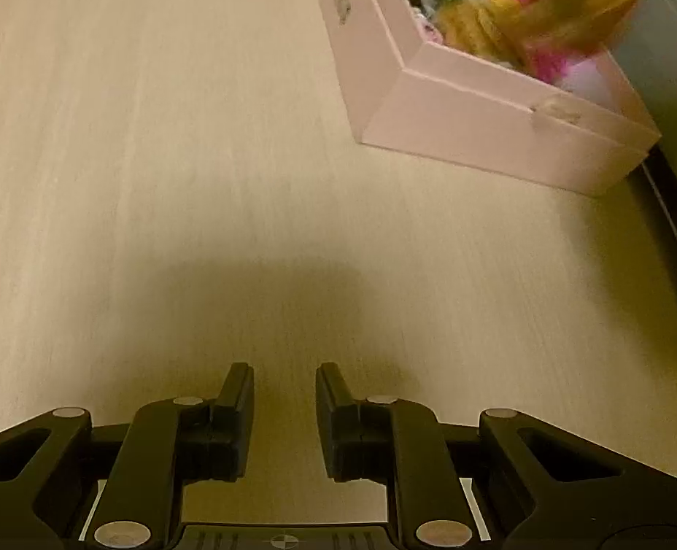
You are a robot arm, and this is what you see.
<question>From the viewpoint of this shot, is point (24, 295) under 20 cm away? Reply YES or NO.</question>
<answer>YES</answer>
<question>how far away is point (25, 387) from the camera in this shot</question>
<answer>Its depth is about 14.5 cm.</answer>
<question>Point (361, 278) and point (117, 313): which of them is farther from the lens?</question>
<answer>It would be point (361, 278).</answer>
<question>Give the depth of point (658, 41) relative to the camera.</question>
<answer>About 35.7 cm from the camera.</answer>
